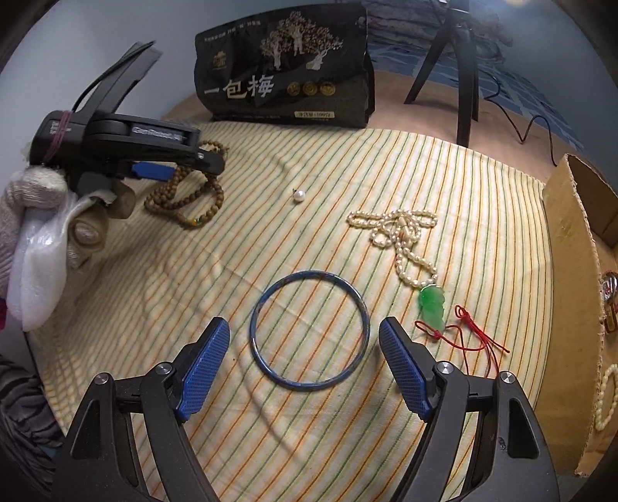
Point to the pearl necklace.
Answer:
[398,235]

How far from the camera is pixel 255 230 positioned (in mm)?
175

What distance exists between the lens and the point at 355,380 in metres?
0.113

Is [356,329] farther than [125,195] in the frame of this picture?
No

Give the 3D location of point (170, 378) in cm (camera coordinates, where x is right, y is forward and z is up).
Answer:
(-4.7, 6.6, -4.3)

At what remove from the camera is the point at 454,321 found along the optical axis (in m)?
0.118

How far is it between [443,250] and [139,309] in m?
0.233

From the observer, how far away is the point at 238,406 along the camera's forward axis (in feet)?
0.372

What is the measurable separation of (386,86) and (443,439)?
44.1 centimetres

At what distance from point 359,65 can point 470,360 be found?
0.847 feet

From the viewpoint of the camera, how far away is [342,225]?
0.165 m

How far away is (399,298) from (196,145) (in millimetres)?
169

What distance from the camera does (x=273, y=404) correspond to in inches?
4.40

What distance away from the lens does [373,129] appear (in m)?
0.226

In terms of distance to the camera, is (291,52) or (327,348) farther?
(291,52)

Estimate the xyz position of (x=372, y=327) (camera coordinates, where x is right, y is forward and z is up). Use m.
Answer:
(0.039, 0.126, -0.040)

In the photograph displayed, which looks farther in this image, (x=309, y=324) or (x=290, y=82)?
(x=290, y=82)

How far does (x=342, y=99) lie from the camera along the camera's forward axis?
0.205 metres
